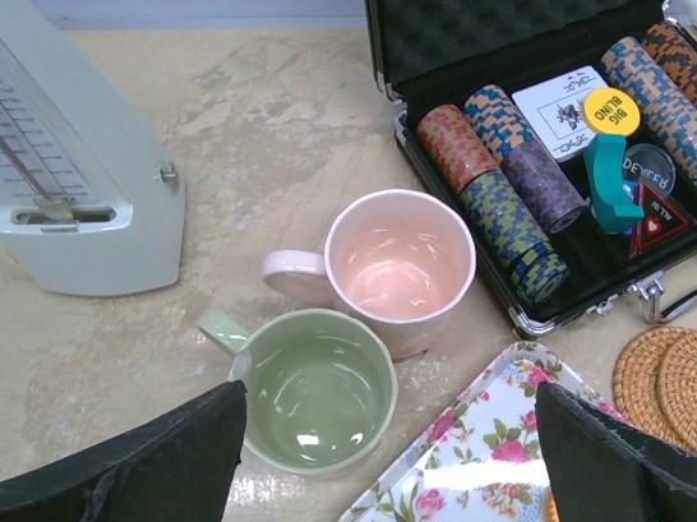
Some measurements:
Q1. Suppose the green cup located at x=315, y=370 is dragged straight away from the white metronome located at x=92, y=185. Which way does it move in the camera's view, left or right?
A1. right

Q2. Counting objects from the left edge of the photo, would the green cup located at x=315, y=370 be counted before the white metronome located at x=92, y=185?
A2. no

